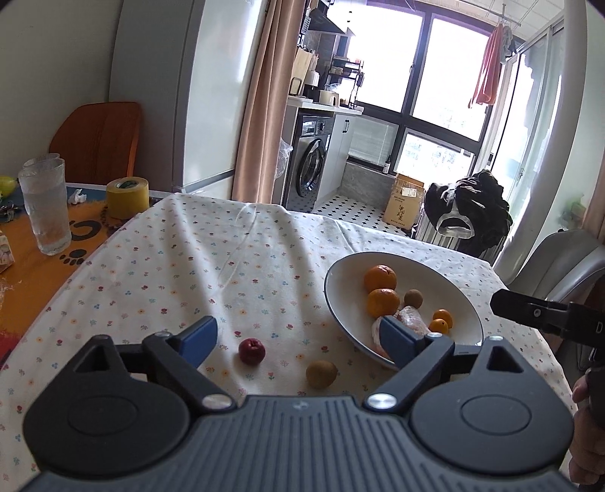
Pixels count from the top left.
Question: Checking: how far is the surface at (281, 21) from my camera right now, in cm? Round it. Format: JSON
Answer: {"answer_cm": 89}

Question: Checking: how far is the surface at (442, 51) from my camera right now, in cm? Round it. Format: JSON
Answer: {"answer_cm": 187}

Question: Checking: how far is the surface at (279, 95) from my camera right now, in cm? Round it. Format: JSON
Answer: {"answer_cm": 110}

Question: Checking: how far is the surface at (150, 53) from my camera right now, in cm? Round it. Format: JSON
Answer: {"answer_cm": 71}

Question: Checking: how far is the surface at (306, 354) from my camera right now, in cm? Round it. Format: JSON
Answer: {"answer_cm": 26}

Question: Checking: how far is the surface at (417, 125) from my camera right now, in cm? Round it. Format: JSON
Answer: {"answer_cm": 233}

